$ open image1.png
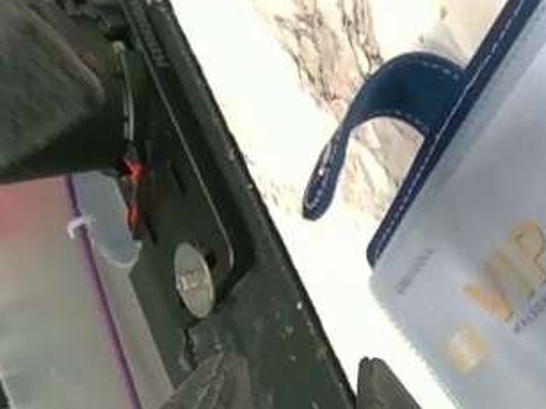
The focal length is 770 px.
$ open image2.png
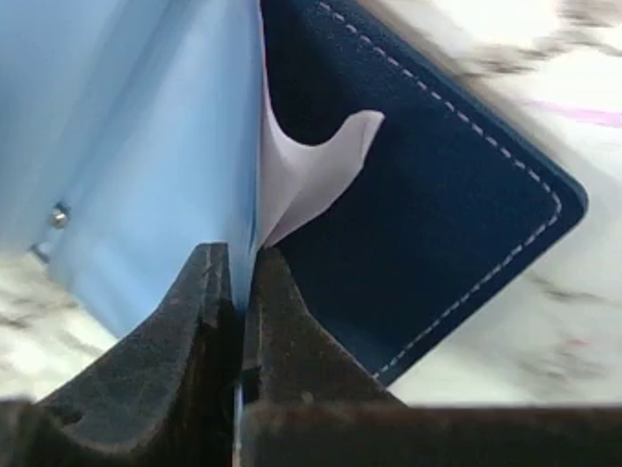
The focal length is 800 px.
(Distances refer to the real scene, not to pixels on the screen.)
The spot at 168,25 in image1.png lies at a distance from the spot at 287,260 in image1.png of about 10.3 cm.
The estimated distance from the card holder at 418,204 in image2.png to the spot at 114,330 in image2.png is 7.9 cm.
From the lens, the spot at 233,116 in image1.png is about 27.0 cm away.
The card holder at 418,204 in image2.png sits 15.2 cm from the camera.
